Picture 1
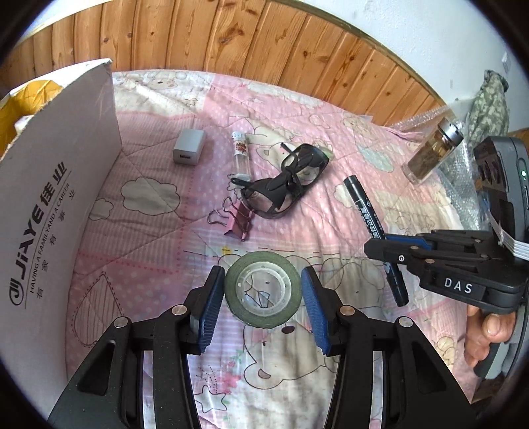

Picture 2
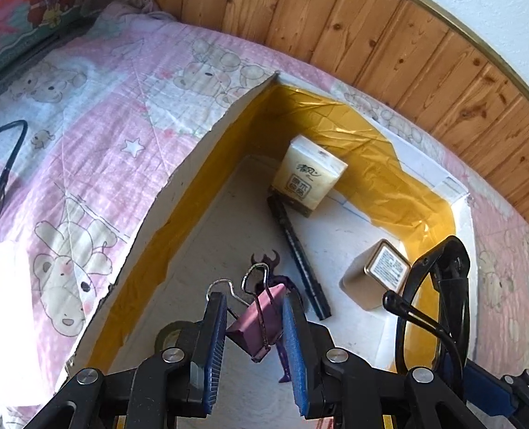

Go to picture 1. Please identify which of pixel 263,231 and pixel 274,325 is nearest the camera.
pixel 274,325
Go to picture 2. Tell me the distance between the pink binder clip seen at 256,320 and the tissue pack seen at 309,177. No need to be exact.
17 centimeters
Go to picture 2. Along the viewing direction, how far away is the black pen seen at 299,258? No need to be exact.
27 centimeters
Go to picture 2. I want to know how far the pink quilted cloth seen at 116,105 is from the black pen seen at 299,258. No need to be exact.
29 centimeters
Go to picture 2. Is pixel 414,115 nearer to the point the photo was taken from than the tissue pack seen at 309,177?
no
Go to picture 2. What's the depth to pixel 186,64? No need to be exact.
39 centimeters
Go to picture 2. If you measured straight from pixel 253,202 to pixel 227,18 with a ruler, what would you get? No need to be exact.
39 centimeters
